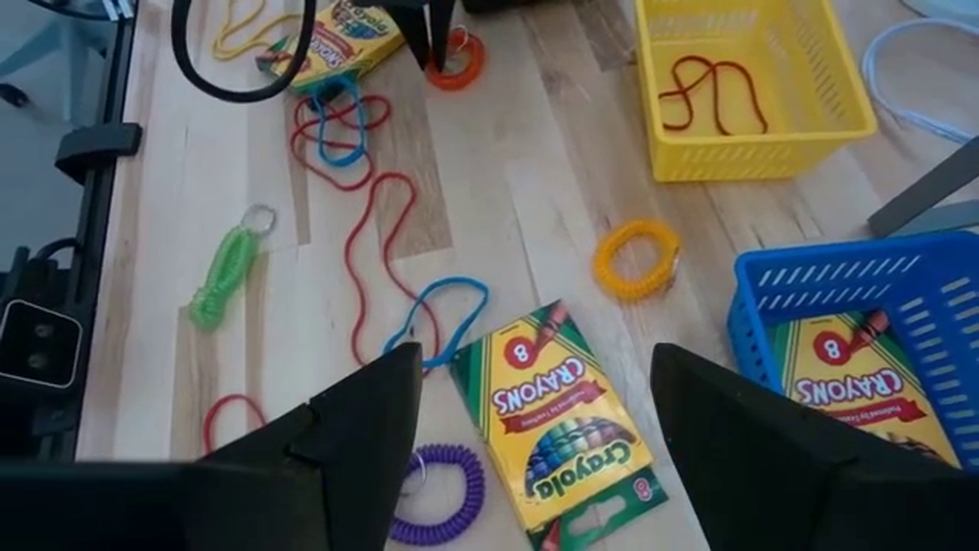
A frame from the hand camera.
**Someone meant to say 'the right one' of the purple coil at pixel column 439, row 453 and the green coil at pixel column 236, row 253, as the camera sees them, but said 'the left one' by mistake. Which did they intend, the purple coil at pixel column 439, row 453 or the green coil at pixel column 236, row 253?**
the purple coil

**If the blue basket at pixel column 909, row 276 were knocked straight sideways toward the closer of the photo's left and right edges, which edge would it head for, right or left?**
right

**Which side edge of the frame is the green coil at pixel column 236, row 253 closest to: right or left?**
left

